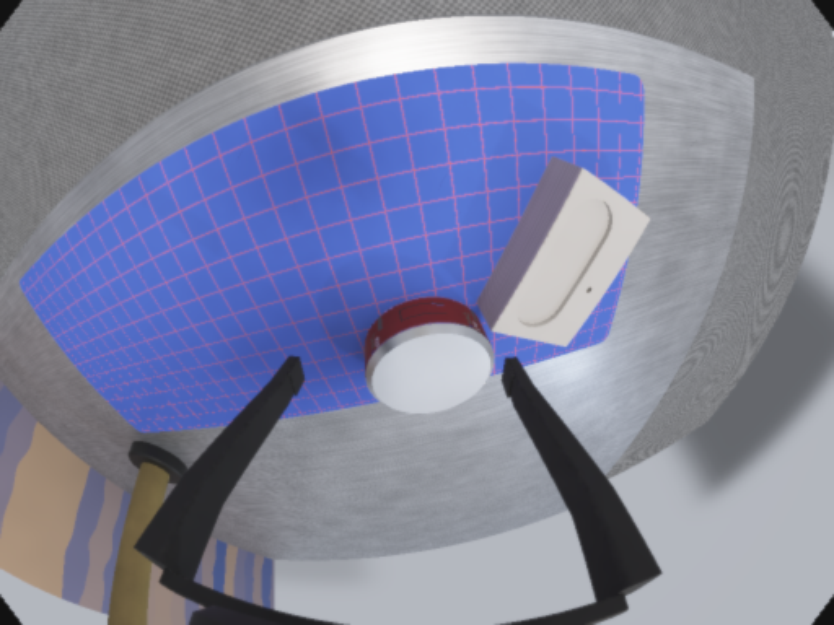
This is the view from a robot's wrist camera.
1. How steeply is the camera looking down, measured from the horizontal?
~52°
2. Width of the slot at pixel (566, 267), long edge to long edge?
~3.4 centimetres
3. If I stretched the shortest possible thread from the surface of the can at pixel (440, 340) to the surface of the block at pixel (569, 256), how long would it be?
~0.5 centimetres
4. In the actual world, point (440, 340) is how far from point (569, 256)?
~8.9 centimetres
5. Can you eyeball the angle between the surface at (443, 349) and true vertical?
~90°
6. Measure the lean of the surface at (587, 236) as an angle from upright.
~90°
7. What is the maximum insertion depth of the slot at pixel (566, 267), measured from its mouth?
~0.4 centimetres
